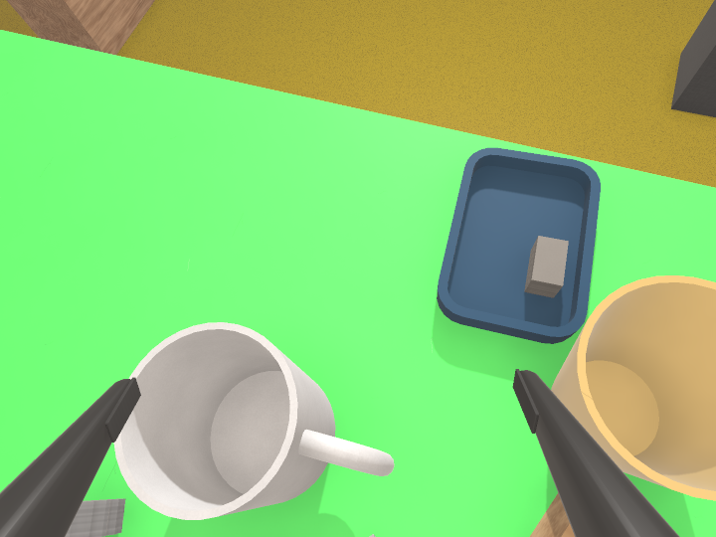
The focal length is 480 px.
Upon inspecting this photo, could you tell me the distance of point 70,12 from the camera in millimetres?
1459

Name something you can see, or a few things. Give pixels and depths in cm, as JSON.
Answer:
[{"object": "tray", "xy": [505, 240], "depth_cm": 29.9}, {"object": "mug", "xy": [229, 427], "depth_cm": 27.2}, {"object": "block", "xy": [546, 267], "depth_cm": 26.8}, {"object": "cup", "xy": [650, 381], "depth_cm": 25.2}]

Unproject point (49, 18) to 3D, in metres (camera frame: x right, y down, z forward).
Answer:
(-0.979, -0.793, 1.527)

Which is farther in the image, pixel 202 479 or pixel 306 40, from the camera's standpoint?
pixel 306 40

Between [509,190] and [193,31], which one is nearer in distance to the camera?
[509,190]

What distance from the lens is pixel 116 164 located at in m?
0.361

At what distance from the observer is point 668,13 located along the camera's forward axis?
1.450 metres

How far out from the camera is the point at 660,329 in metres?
0.221

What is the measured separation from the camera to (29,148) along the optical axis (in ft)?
1.239

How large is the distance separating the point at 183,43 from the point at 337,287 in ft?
5.410

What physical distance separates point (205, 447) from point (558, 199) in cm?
25.7

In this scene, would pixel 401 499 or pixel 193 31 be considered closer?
pixel 401 499

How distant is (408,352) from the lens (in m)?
0.282

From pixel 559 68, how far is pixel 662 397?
1.409 metres

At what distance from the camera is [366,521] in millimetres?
250

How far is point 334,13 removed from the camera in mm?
1610

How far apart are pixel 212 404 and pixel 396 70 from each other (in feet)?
4.625

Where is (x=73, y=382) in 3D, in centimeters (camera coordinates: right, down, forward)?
(-17.6, 7.0, 29.8)
